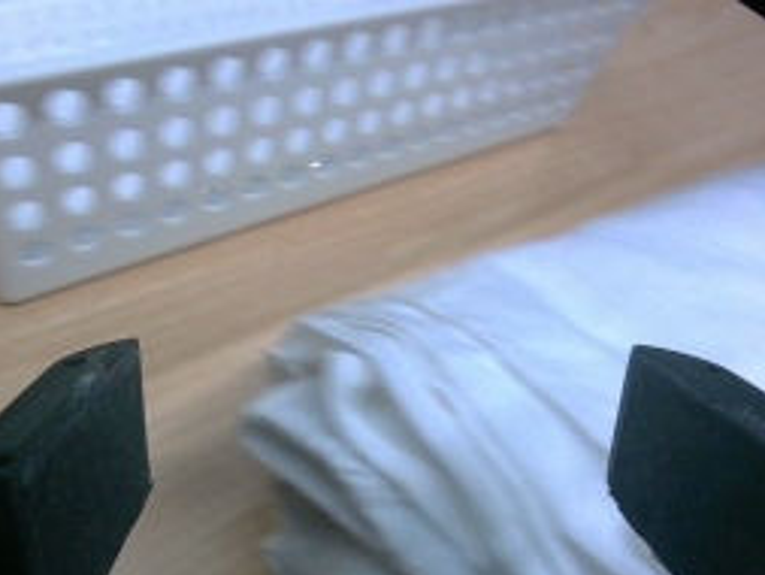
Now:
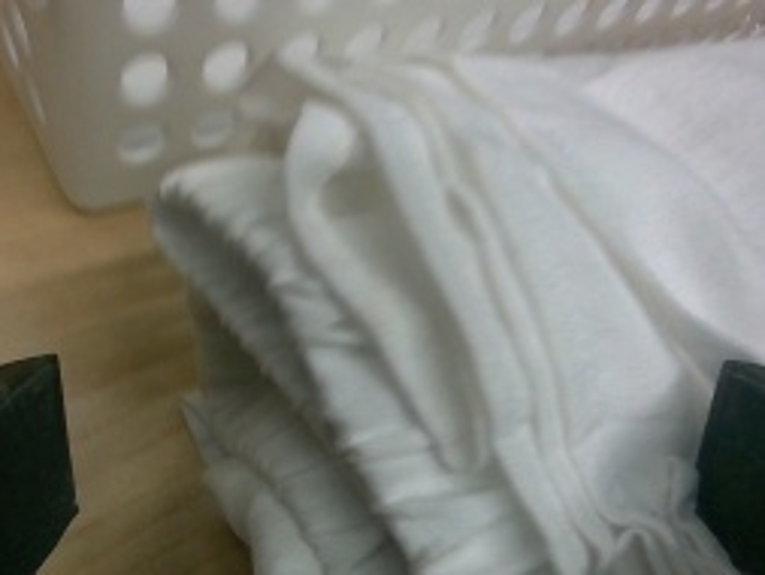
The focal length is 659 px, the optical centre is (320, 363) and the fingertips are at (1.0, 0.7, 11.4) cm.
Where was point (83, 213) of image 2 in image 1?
[8, 305]
